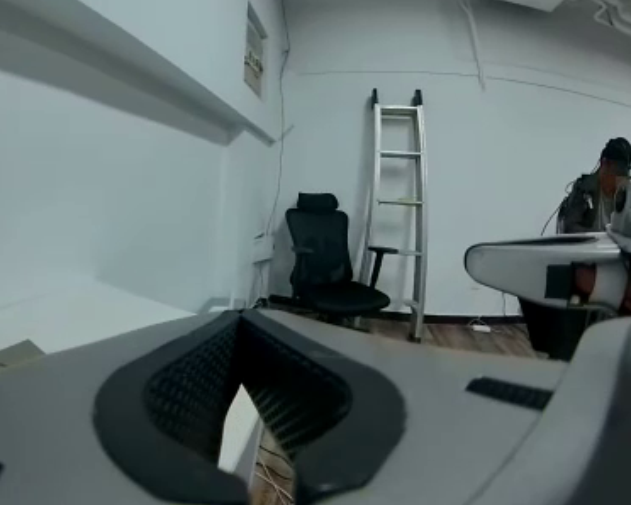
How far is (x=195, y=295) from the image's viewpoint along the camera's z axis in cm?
135.7

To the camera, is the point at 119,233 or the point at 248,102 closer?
the point at 119,233

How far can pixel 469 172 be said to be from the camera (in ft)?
6.90

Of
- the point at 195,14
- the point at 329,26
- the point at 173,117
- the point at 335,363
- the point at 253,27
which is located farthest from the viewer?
the point at 329,26

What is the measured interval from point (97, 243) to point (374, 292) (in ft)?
5.37

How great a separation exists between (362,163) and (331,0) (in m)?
1.67

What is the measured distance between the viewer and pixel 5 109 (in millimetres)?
232

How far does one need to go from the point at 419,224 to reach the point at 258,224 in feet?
4.18

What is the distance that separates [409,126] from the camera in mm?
2054

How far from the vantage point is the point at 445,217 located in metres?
2.19

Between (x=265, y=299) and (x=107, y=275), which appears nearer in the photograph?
(x=107, y=275)

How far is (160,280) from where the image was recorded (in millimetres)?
1004

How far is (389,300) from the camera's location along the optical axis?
170.7 cm

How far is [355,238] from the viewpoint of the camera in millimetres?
2295

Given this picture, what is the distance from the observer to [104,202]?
616 millimetres

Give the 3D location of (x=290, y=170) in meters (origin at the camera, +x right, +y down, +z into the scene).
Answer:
(-0.198, -0.721, 2.194)

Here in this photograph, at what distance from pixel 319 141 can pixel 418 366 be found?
228.2 cm

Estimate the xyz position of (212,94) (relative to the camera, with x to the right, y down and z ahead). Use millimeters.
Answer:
(-422, -689, 907)

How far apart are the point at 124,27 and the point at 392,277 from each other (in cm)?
240.9

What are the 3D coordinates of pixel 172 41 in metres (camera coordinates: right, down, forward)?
(-0.430, -0.675, 0.549)

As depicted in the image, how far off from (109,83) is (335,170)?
1.87 m

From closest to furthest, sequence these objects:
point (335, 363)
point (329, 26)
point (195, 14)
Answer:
point (335, 363)
point (195, 14)
point (329, 26)

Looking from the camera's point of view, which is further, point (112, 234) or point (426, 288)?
point (426, 288)
